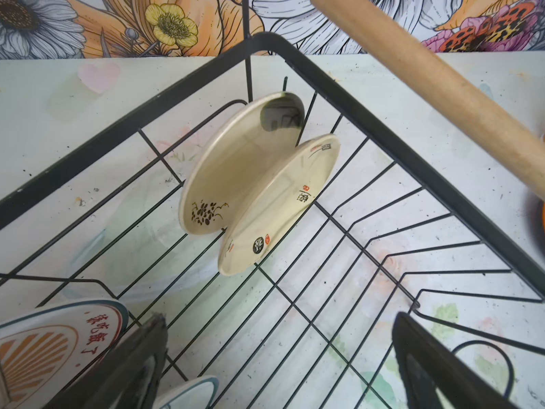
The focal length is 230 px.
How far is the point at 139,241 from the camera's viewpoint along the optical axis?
272mm

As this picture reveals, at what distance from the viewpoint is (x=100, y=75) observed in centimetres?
32.0

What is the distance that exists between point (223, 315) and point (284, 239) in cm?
10.3

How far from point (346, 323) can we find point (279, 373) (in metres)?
0.088

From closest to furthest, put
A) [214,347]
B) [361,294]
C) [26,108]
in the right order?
1. [214,347]
2. [361,294]
3. [26,108]

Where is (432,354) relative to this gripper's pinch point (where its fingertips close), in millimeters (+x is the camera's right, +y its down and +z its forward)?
(48, -4, -23)

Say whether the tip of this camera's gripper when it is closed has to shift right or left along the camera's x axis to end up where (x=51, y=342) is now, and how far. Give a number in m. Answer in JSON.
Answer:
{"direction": "left", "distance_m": 0.156}

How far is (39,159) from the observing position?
285 mm

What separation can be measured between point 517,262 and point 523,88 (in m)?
0.455

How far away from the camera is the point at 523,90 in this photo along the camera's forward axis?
0.393 metres

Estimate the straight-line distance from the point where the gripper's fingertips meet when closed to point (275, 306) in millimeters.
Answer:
177

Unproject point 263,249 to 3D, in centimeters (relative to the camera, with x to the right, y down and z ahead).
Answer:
(-1.0, 4.5, 25.5)

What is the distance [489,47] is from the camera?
1.397 ft

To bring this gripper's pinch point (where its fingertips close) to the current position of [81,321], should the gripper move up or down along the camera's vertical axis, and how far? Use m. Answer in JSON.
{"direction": "down", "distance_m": 0.031}

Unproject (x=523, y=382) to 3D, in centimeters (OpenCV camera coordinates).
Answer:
(30.2, 19.9, 27.0)

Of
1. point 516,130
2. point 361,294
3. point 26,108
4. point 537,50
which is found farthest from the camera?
point 537,50

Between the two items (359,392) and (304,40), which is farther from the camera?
(304,40)

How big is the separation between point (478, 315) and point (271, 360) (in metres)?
0.265

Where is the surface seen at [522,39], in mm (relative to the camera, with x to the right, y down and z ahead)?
(492, -303, 422)

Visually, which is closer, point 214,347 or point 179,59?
point 214,347

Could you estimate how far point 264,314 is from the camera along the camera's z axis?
26.0 centimetres

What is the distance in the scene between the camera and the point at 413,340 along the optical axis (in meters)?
0.081

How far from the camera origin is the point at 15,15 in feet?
0.884

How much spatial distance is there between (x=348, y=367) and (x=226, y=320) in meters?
0.142

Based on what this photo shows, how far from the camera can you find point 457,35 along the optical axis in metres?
0.385

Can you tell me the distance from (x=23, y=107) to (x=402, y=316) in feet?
1.478

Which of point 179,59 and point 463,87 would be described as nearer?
point 463,87
